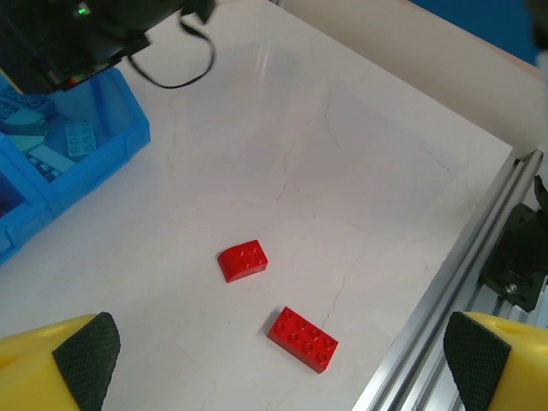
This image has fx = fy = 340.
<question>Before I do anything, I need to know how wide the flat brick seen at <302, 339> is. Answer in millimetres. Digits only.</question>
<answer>35</answer>
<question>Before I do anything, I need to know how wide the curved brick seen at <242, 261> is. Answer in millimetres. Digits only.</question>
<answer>37</answer>
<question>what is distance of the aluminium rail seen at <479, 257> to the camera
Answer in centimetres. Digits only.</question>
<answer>46.9</answer>
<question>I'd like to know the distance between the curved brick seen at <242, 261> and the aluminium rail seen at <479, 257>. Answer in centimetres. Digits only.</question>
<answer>33.9</answer>
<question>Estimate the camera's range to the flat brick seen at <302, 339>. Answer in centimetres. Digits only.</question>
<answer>32.9</answer>
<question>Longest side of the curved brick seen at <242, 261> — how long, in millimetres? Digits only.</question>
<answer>52</answer>
